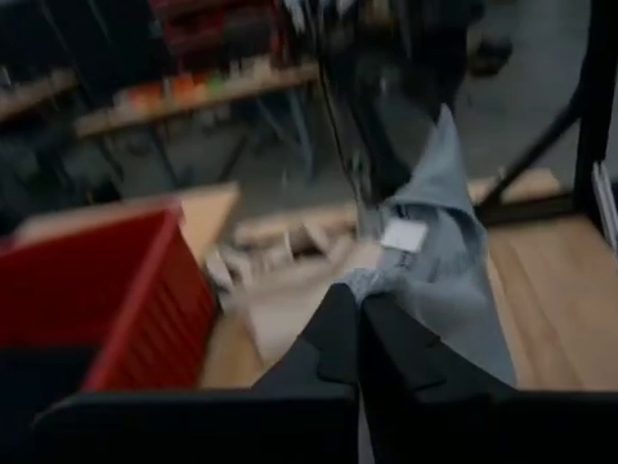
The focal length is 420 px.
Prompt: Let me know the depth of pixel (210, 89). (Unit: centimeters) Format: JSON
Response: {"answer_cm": 287.4}

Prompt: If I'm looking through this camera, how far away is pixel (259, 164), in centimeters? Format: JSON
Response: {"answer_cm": 351.1}

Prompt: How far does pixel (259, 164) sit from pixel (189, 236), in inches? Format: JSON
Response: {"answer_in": 100.3}

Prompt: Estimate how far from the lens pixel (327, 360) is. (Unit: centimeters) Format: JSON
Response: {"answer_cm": 6.6}

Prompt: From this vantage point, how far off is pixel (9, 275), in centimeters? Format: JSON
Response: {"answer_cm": 74.5}

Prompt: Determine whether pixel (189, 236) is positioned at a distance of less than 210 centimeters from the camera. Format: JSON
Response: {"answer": true}

